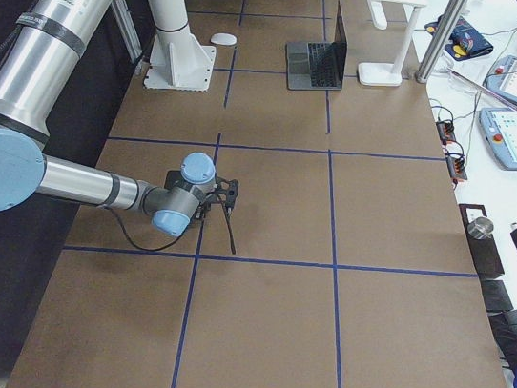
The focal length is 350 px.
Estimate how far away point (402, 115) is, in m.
1.341
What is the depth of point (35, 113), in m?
0.507
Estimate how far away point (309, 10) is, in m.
1.738
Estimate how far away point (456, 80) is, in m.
1.596
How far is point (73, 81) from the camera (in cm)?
118.0
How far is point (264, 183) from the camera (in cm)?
116.4
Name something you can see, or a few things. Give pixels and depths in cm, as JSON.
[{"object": "white computer mouse", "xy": [217, 38], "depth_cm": 157.9}, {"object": "white desk lamp", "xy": [390, 73], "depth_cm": 144.0}, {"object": "usb hub with cables", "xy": [445, 127], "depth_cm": 139.0}, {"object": "blue printed pouch", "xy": [465, 40], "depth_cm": 171.9}, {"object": "metal cylinder on box", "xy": [481, 228], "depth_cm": 108.0}, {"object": "aluminium frame post", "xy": [449, 27], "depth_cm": 122.3}]
